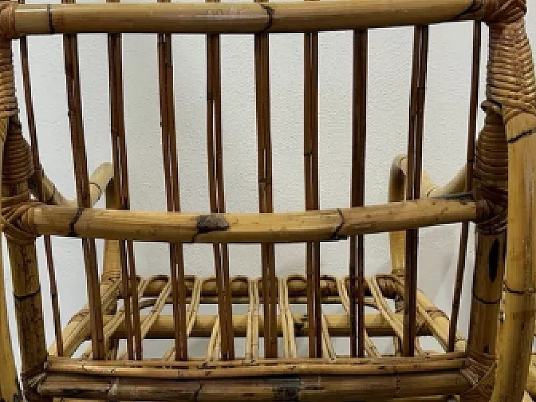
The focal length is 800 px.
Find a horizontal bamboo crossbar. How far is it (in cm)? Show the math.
Position in the image: (249, 17)
Opposite edges: (16, 21), (485, 9)
Span in pixels = √((485 − 16)² + (21 − 9)²) = 469 px
True span ≈ 45.7 cm
Depth = focal length × true span ÷ span in pixels = 800 × 45.7 ÷ 469 = 78.0 cm
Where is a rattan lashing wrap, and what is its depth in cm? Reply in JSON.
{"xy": [509, 49], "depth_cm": 79.5}
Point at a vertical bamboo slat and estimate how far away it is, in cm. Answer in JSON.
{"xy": [262, 53], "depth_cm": 84.1}
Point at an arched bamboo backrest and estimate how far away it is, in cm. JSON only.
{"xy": [261, 19], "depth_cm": 77.6}
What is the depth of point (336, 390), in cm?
87.9
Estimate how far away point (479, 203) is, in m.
0.837
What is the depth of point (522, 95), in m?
0.786
